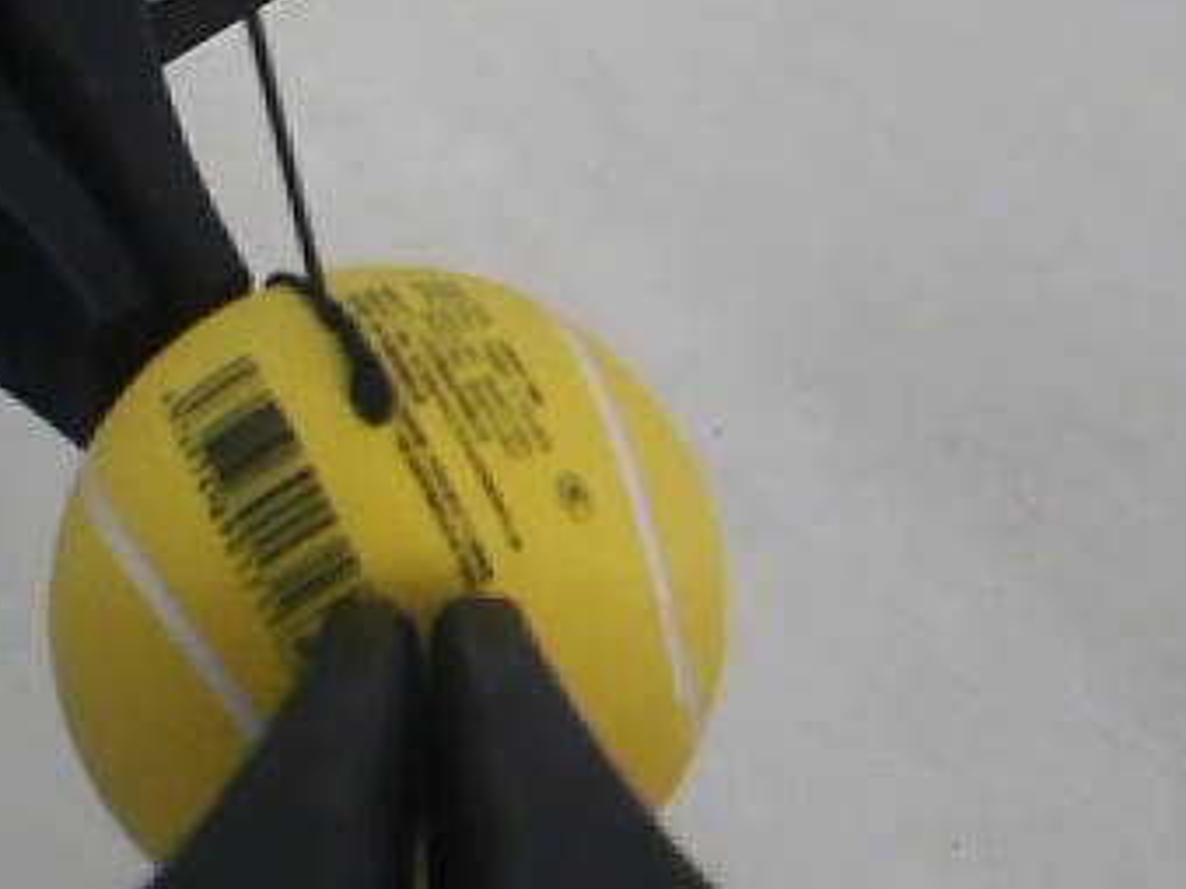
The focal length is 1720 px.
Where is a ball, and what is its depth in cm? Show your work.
Position in the image: (530, 477)
Edges: (53, 584), (714, 514)
Size in pixels = sqrt((714 - 53)^2 + (584 - 514)^2) = 665 px
Physical size ≈ 5.0 cm
Depth = focal length * physical size / size in pixels = 1720 * 5.0 / 665 = 12.9 cm
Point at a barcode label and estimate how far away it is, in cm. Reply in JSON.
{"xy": [274, 512], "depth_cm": 12.2}
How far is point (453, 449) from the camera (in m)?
0.124
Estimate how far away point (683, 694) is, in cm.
12.4
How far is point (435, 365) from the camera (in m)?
0.129
